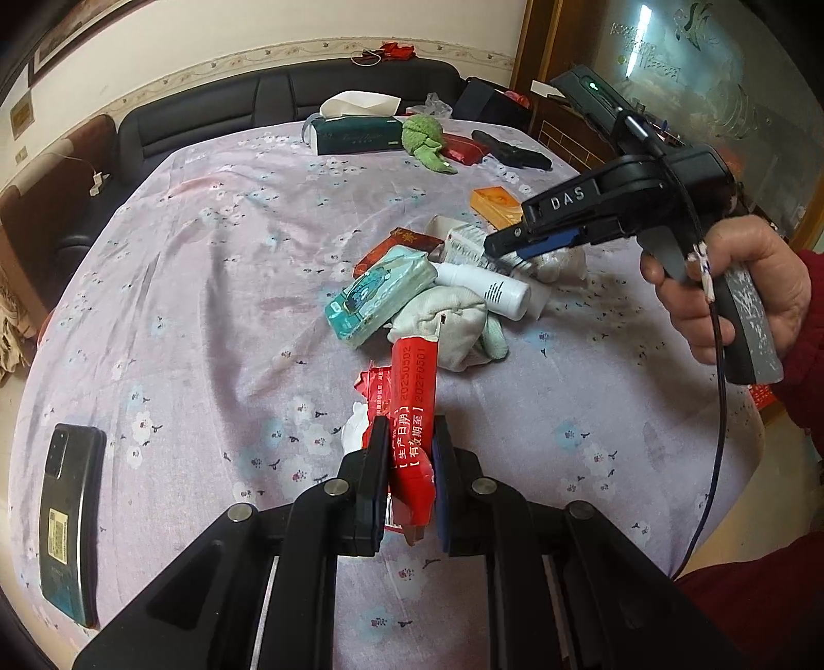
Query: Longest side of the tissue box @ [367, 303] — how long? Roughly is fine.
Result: close to 8 centimetres
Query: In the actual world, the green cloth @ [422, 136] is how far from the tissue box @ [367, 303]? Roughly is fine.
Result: 37 centimetres
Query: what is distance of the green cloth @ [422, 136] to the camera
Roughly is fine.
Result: Roughly 42 centimetres.
